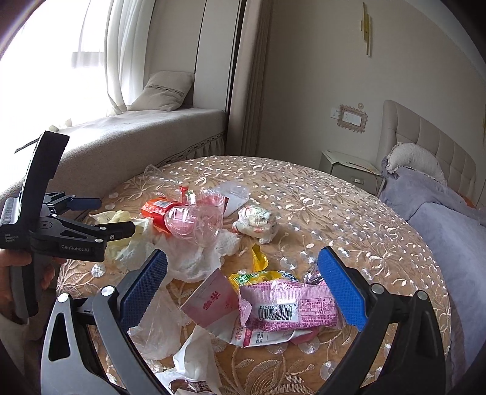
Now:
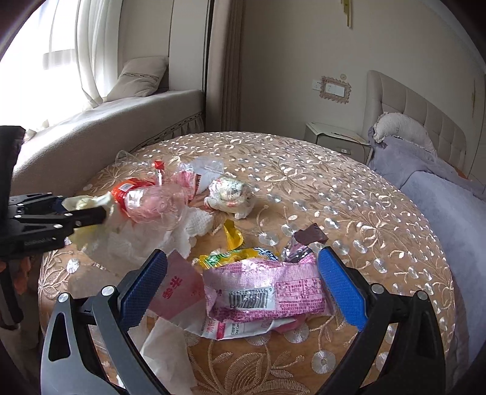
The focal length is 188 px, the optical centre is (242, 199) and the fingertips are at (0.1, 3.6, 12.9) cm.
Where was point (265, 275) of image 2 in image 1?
[291, 294]
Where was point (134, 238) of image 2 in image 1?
[169, 252]
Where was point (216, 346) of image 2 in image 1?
[239, 353]
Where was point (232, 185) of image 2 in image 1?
[261, 213]
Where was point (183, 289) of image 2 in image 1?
[220, 302]
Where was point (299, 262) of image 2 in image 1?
[318, 284]
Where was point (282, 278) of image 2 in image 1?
[305, 297]
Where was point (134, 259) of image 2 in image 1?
[170, 271]
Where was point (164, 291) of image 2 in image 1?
[204, 303]
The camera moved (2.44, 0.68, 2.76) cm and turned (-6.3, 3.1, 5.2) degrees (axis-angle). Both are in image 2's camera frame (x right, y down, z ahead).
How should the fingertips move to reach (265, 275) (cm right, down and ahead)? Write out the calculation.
Same point in image 1: (291, 294)
Lens distortion: too large to triangulate
Estimated depth ≈ 13.0 cm
Right of the camera ≈ 1.7 cm
Down from the camera ≈ 5.6 cm
Offset = (right, down, depth) − fingertips = (1.7, 5.6, 13.0) − (0.1, 3.6, 12.9) = (1.6, 2.0, 0.1) cm
Is that point where the fingertips would close? no
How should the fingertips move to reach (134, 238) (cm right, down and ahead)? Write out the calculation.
Same point in image 1: (169, 252)
Lens distortion: too large to triangulate
Estimated depth ≈ 17.4 cm
Right of the camera ≈ -11.6 cm
Down from the camera ≈ 4.2 cm
Offset = (right, down, depth) − fingertips = (-11.6, 4.2, 17.4) − (0.1, 3.6, 12.9) = (-11.7, 0.6, 4.5) cm
Is that point where the fingertips would close? no
